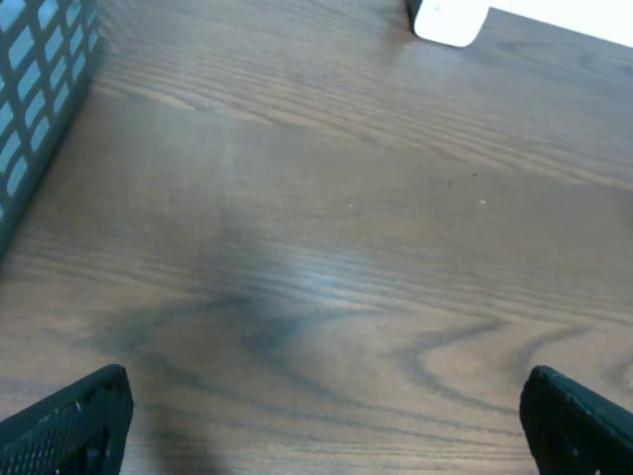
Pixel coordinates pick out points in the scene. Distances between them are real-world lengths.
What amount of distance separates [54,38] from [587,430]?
0.328 meters

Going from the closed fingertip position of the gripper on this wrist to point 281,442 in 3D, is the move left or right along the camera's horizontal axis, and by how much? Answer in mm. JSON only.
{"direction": "left", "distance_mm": 23}

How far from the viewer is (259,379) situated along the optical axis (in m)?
0.289

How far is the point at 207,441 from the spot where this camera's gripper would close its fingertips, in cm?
20.3

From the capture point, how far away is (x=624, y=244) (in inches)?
17.86

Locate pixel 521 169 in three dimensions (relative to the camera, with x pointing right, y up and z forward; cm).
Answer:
(23.0, 7.6, 47.4)

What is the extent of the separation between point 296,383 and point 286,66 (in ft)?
1.076

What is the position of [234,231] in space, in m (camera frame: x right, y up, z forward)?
(-0.065, 0.005, 0.341)

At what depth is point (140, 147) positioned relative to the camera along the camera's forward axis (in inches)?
14.11

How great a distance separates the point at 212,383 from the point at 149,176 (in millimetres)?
173

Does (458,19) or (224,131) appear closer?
(224,131)

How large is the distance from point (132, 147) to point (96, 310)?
0.469 ft

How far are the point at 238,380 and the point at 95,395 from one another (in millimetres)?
211

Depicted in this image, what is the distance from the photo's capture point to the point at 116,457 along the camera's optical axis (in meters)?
0.093

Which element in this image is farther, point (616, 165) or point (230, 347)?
point (616, 165)

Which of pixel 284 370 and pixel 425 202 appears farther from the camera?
pixel 425 202

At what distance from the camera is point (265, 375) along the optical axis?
11.49 inches

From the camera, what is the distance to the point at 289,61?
0.464 metres

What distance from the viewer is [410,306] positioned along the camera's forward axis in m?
0.348

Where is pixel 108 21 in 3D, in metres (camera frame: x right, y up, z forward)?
(-0.207, 0.215, 0.426)

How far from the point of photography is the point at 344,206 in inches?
15.04

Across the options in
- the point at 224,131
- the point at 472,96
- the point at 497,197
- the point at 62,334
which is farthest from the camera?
the point at 472,96

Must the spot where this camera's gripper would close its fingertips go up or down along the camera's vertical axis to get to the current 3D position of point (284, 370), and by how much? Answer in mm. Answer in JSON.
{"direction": "down", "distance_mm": 58}

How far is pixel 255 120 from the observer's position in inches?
16.02

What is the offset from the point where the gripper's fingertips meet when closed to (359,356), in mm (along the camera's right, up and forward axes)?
(31, -54, 220)

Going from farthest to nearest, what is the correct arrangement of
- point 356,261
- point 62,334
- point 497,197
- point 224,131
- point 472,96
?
point 472,96 → point 497,197 → point 224,131 → point 356,261 → point 62,334

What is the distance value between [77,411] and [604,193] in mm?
567
